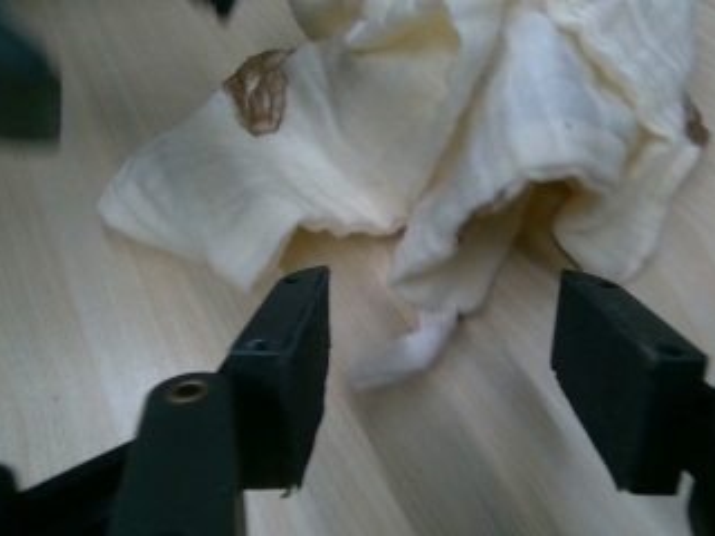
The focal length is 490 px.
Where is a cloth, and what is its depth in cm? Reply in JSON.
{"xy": [445, 103], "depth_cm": 9.6}
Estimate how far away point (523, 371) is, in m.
0.121
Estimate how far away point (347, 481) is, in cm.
11.2
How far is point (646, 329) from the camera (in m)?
0.069
